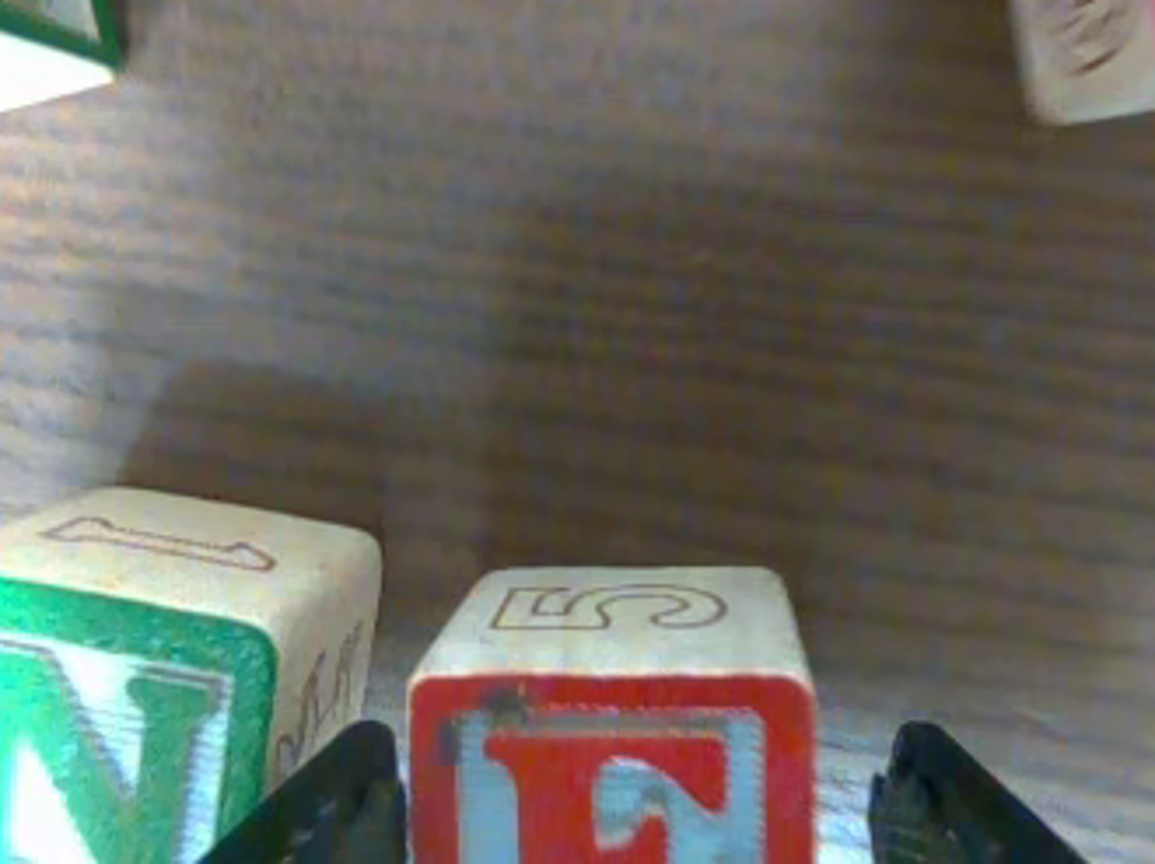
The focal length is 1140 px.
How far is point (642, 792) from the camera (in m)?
0.08
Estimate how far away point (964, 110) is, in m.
0.10
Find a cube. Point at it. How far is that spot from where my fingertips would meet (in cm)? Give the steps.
Where the fingertips would meet: at (617, 792), depth: about 9.5 cm
Cube: at (607, 687), depth: about 8.1 cm
Ahead = object depth - fingertip depth = 8.1 - 9.5 = -1.4 cm
Right of the fingertips: about -0.1 cm
Down from the fingertips: about -1.3 cm
Total distance = sqrt(ahead^2 + right^2 + down^2) = sqrt((-1.4)^2 + (-0.1)^2 + (-1.3)^2) = 1.9 cm
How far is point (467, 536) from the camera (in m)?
0.11
